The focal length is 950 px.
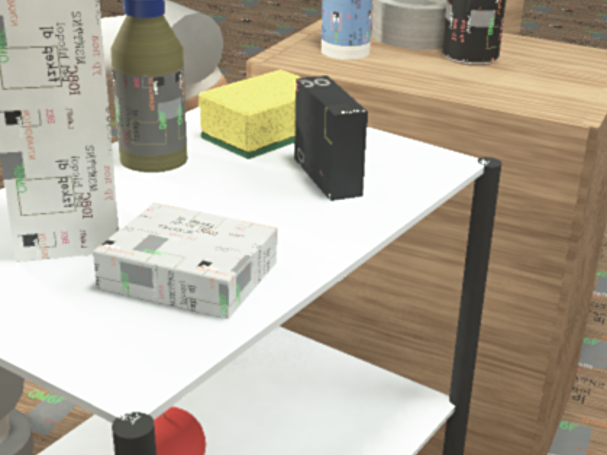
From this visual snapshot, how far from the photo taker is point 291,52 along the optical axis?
42.96 inches

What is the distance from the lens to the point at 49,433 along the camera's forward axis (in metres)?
1.250

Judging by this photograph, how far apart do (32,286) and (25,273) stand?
18mm

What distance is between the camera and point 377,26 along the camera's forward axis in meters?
1.138

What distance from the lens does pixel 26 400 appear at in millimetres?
1310

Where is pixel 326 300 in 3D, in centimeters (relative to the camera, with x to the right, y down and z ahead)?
(2.8, 8.8, 114.6)

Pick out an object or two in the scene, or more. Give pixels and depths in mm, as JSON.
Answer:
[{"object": "box", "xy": [187, 260], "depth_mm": 580}, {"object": "can", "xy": [475, 3], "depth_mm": 1034}, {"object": "bottle", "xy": [148, 87], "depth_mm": 721}]

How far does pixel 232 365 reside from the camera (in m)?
0.953

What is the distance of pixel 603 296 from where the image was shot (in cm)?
156.9

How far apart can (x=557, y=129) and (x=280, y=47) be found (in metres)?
0.348

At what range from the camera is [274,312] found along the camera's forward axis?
580 mm

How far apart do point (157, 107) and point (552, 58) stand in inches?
22.05

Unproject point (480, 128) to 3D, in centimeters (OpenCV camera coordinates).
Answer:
(18.1, -10.2, 96.4)

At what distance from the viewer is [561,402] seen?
4.018 feet
